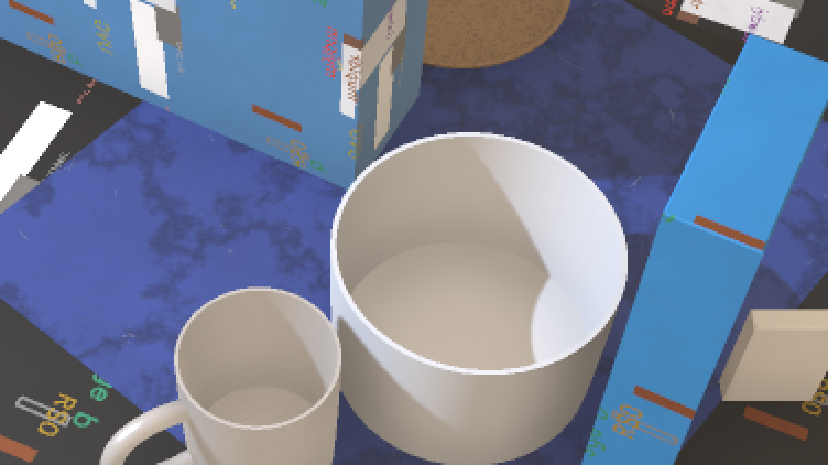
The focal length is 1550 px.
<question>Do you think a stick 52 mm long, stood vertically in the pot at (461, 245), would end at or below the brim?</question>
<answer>Yes.</answer>
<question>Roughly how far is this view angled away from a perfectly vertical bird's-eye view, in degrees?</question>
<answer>37 degrees.</answer>
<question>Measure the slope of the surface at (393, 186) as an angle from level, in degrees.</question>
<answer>89 degrees.</answer>
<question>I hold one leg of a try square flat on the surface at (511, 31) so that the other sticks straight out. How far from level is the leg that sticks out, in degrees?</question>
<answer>89 degrees.</answer>
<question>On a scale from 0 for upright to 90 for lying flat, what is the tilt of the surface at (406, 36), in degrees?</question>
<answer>0 degrees.</answer>
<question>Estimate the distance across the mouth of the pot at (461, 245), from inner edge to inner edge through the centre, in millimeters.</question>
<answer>130 mm.</answer>
